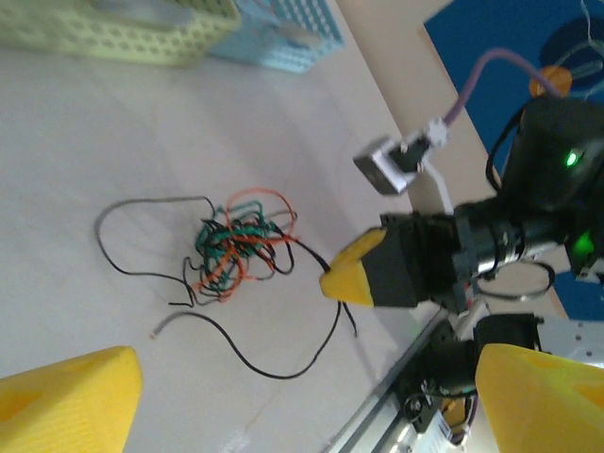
Distance from the surface at (149, 219) to the surface at (58, 318)? A rough figure will do.
Answer: ~10 centimetres
I want to know how far the surface at (440, 51) is from the camera. A rough figure will do.
Answer: ~72 centimetres
How far apart are the surface at (440, 51) and the surface at (192, 313) in real space, point to point? A rough figure will do.
Answer: ~69 centimetres
For this image, is the camera closer to the surface at (149, 219) or not, when compared with the surface at (58, 318)? Reply YES or NO.
Answer: NO
Which would the camera see as farther away: the surface at (192, 313) or the surface at (92, 342)?
Answer: the surface at (192, 313)
Along the viewing direction, how far away is the surface at (46, 102)? A rough figure will do.
Answer: ~28 centimetres
What's the depth to the surface at (204, 435)? A rough figure will do.
Answer: ~27 centimetres
